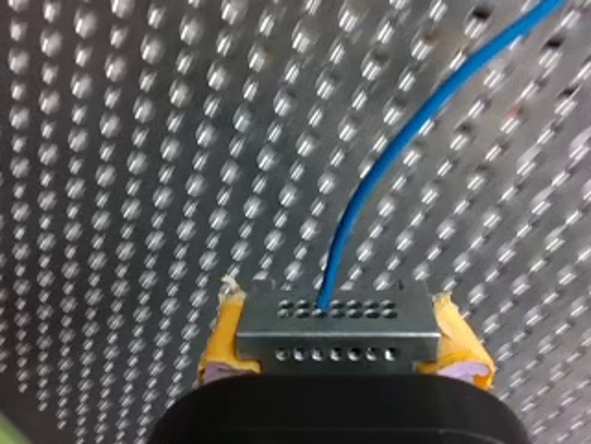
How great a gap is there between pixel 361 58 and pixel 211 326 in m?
0.172

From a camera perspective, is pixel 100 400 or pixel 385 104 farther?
pixel 100 400

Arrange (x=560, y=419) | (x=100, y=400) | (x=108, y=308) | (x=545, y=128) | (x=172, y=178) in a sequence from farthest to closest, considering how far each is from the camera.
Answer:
(x=100, y=400)
(x=108, y=308)
(x=560, y=419)
(x=172, y=178)
(x=545, y=128)

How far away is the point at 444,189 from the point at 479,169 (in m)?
0.017

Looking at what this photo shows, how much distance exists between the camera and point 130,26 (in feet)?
0.747

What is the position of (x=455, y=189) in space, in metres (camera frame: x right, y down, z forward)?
(0.067, -0.014, 0.232)

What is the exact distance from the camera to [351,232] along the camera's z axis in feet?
0.839

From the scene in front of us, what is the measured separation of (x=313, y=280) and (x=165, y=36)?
12.9cm

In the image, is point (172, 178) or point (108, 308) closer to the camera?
point (172, 178)

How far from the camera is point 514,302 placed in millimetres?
258

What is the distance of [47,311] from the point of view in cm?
33.7

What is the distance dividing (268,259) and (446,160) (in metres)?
0.101

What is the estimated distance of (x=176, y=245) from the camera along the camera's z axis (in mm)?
285

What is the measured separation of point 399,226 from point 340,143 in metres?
0.047

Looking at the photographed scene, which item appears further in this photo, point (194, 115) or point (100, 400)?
point (100, 400)

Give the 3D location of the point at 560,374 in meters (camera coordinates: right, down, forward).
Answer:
(0.134, 0.077, 0.274)

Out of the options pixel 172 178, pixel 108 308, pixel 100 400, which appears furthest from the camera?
pixel 100 400

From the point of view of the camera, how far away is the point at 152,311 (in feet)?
1.036

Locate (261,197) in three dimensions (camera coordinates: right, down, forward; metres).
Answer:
(-0.016, -0.011, 0.257)

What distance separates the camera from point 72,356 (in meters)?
0.355

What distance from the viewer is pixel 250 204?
26.1cm

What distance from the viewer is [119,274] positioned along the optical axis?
0.306 meters

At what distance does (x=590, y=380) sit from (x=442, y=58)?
0.597ft
